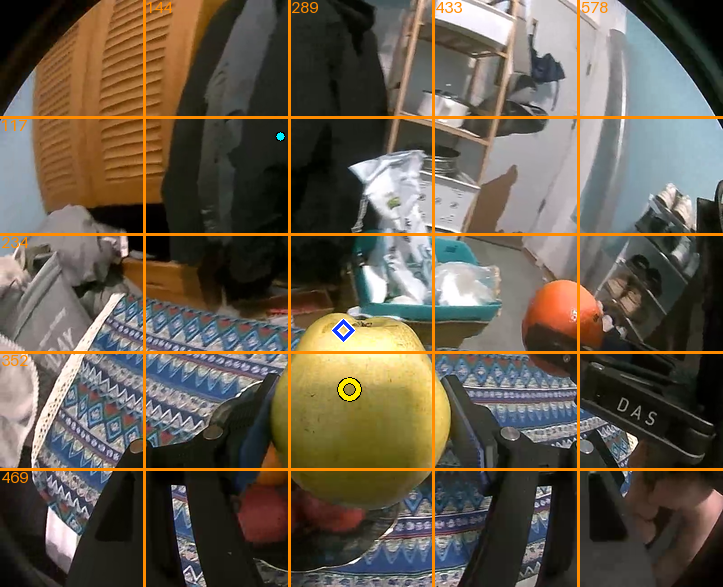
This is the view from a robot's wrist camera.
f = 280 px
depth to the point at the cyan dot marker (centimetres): 42
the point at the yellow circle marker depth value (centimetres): 8
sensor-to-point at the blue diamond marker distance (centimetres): 10
